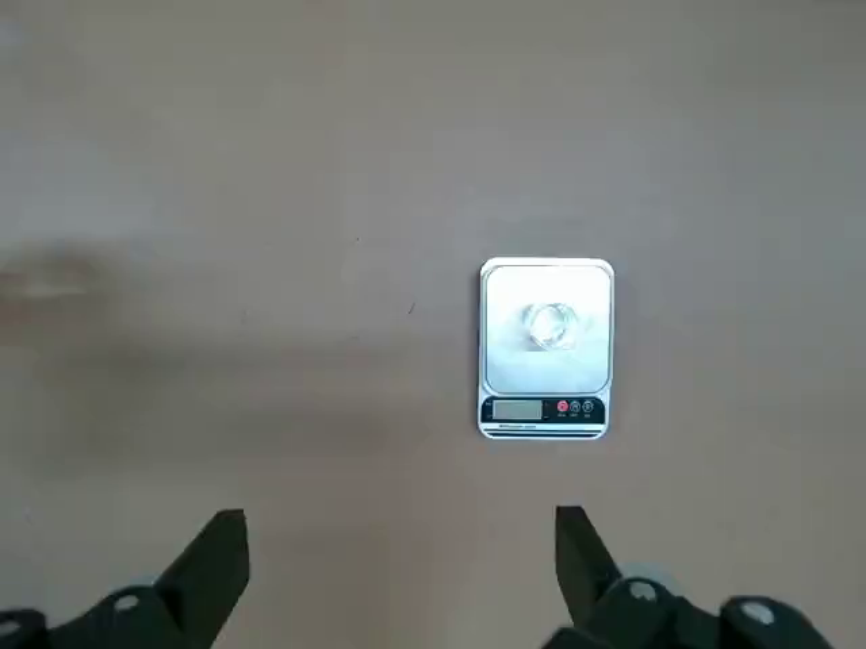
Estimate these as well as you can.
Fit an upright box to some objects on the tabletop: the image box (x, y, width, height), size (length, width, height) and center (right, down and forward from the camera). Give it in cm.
1. white digital scale: [478, 257, 136, 182], [20.1, 14.4, 3.5], [12.3, 2.8, 58.1] cm

